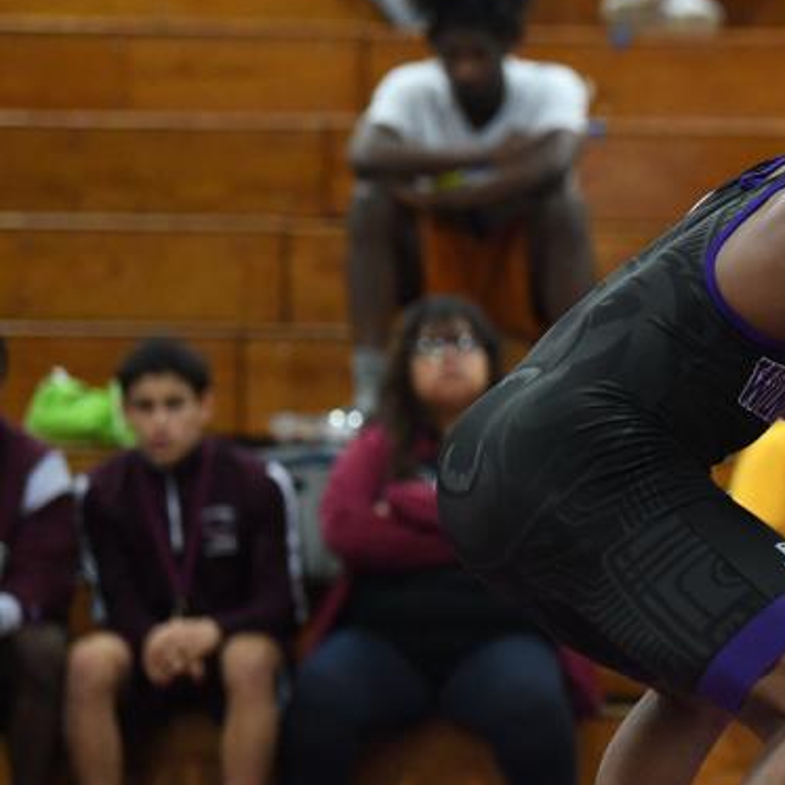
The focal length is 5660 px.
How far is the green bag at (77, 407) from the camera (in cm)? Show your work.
Endpoints: (23, 423), (127, 423)
True size: about 27.6 cm
Apparent size = 127 - 23 = 104 px
Distance = focal length * true size / apparent size = 5660 * 27.6 / 104 = 1502.1 cm
